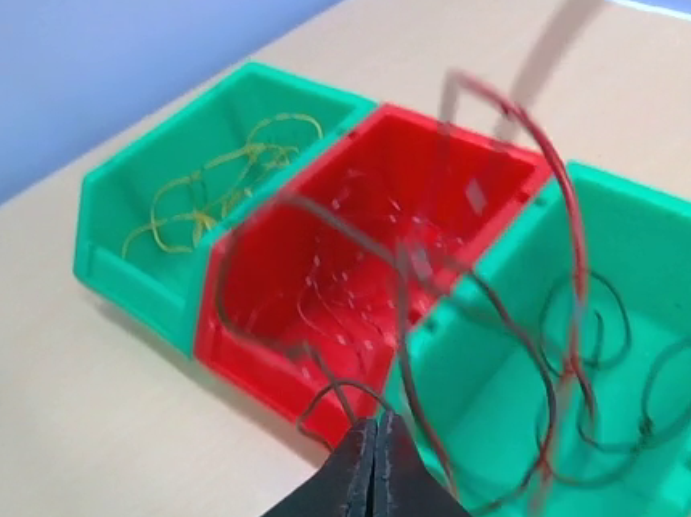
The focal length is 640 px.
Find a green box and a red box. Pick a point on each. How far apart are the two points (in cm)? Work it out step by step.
Green box: pixel (150, 281), depth ≈ 34.7 cm
Red box: pixel (299, 281), depth ≈ 36.4 cm
Gap across the image ≈ 8.0 cm
Depth gap = 36.4 - 34.7 = 1.7 cm
Distance = √(gap across the image² + depth gap²) = √(8.0² + 1.7²) = 8.2 cm
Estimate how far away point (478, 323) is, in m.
0.29
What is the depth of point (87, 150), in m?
0.59
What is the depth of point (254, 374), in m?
0.32
